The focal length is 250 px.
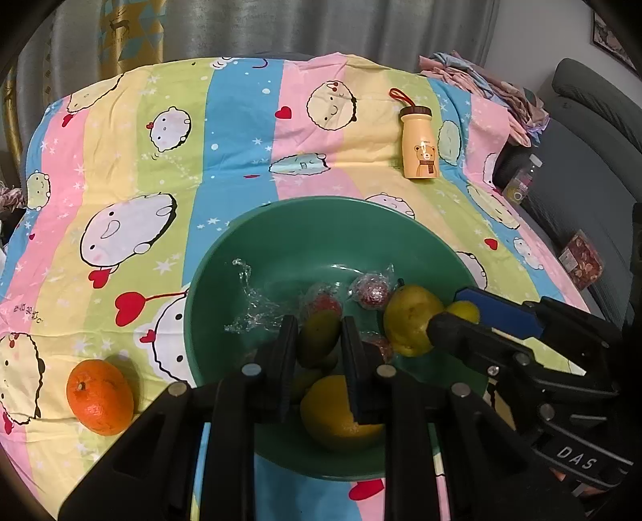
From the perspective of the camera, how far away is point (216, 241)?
0.519 feet

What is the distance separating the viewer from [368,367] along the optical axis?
0.08 m

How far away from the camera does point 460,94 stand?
42.3 centimetres

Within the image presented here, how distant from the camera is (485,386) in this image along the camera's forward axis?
112 millimetres

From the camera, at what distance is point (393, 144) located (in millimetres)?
428

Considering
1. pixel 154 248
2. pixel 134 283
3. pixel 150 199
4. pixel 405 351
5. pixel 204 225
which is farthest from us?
pixel 150 199

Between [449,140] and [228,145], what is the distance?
0.47 m

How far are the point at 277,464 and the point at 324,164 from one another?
17.60 inches

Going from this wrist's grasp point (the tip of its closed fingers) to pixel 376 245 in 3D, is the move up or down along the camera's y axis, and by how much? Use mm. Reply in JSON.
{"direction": "up", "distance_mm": 51}

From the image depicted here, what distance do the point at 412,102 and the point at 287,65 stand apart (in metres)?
0.24

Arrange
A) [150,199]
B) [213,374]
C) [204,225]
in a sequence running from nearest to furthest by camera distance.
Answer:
[213,374]
[204,225]
[150,199]

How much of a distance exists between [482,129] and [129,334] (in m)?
0.75

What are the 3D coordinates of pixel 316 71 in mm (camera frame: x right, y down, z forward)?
(-10, -328, 329)

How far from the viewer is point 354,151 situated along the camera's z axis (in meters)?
0.42

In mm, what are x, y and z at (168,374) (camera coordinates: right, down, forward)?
(-128, 94, 160)

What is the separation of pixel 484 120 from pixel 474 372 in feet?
1.96

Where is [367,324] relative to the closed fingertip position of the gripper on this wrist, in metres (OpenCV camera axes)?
(0.041, 0.022, 0.087)

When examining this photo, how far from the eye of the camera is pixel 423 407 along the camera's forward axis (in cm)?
5.9

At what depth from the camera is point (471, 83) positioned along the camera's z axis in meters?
0.43

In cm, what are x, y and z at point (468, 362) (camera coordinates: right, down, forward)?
(6.3, 4.3, 8.6)

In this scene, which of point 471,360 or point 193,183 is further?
point 193,183

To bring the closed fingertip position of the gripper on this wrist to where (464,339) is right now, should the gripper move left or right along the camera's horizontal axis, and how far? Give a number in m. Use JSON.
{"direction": "right", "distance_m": 0.062}

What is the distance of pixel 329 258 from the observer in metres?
0.24

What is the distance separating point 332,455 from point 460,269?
0.542 feet

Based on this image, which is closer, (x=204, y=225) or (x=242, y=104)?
(x=204, y=225)

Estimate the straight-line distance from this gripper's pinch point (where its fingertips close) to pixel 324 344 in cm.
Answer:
2.1

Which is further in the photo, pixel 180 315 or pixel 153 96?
pixel 153 96
